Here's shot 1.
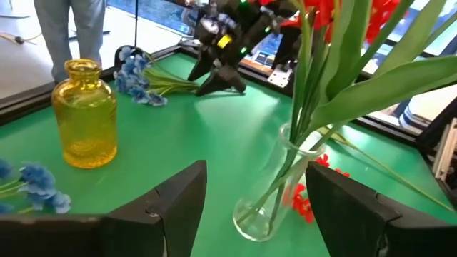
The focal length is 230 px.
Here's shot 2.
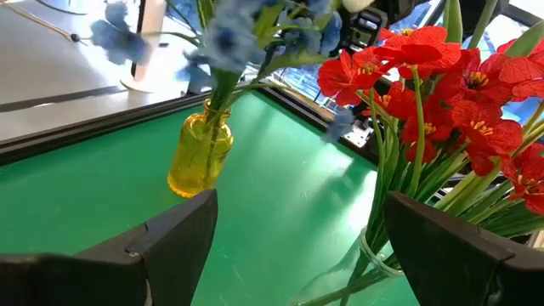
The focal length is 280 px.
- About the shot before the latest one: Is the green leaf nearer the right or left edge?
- Right
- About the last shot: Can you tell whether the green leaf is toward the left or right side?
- Right
